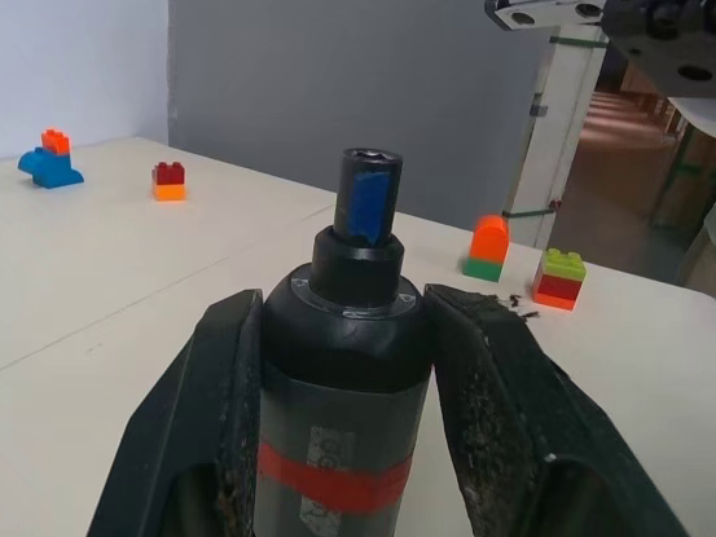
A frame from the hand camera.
Operator: What's the z-distance of the orange block near [490, 242] from the camera?
A: 21.8 cm
B: 46.4 cm
Robot: B
Operator: Please check if the orange block near [490, 242]'s width goes beyond 7.1 cm.
A: No
B: Yes
Robot: A
Operator: Tell me the actual length of the orange block near [490, 242].
A: 6.3 cm
B: 4.2 cm
Robot: B
